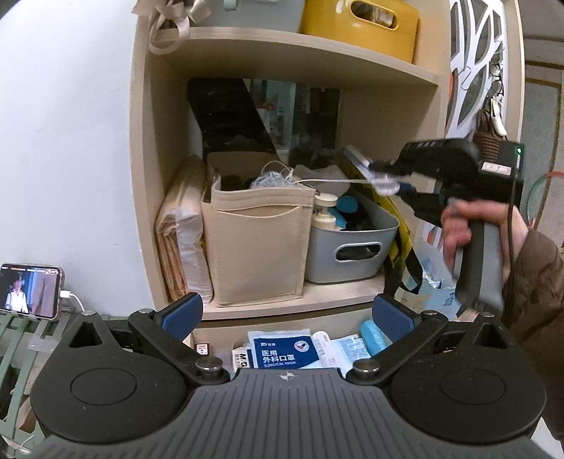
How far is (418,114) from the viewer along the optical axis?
0.354 meters

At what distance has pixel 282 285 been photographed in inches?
14.99

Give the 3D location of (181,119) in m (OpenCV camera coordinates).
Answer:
(-0.232, -0.243, 0.499)

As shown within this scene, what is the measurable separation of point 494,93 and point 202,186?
3.476 ft

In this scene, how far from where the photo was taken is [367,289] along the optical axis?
435 mm

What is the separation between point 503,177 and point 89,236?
0.469 m

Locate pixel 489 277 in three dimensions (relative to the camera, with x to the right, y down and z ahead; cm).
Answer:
(15.2, 3.4, 15.6)

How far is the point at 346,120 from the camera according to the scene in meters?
0.595

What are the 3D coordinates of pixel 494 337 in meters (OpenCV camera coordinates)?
(0.073, 0.037, 0.067)

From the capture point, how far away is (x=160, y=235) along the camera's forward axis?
0.306 meters

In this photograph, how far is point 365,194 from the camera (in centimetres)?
52.7

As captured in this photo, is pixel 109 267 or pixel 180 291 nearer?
pixel 109 267

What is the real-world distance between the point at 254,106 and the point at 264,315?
0.583 metres

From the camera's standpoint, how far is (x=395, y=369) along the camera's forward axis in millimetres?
60

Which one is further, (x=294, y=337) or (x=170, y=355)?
(x=294, y=337)

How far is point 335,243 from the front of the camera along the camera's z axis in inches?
15.09

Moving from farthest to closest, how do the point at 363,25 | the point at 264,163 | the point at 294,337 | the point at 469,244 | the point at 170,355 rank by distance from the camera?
the point at 264,163, the point at 294,337, the point at 363,25, the point at 469,244, the point at 170,355

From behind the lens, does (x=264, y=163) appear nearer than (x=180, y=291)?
No

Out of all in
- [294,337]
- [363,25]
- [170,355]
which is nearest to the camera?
[170,355]

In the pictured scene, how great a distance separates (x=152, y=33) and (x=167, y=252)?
26.9 cm

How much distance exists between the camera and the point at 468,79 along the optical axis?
2.064 feet

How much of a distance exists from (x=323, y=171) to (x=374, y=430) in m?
0.516

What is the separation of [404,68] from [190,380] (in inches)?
15.16
